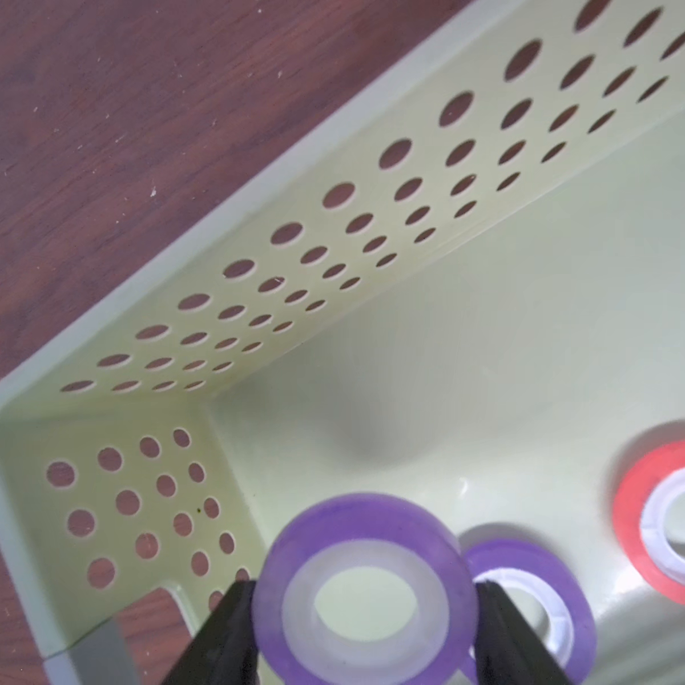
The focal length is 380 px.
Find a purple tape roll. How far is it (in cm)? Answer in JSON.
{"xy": [364, 529], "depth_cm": 8.1}
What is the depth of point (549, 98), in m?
0.093
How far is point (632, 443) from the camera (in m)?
0.138
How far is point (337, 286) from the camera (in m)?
0.134
